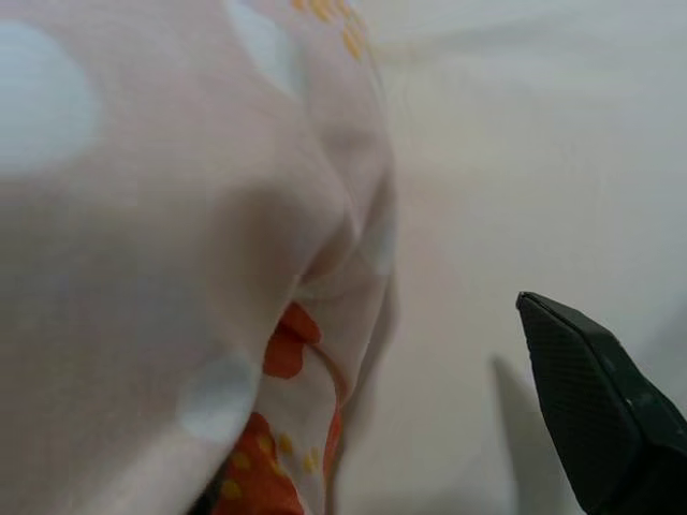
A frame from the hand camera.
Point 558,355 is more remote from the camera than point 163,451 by 2.9 centimeters.
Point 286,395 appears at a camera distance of 9.7 centimeters.
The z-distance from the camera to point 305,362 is 10.6 centimeters.
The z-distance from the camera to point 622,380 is 7.4 centimeters.
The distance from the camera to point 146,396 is 6.1 centimeters.
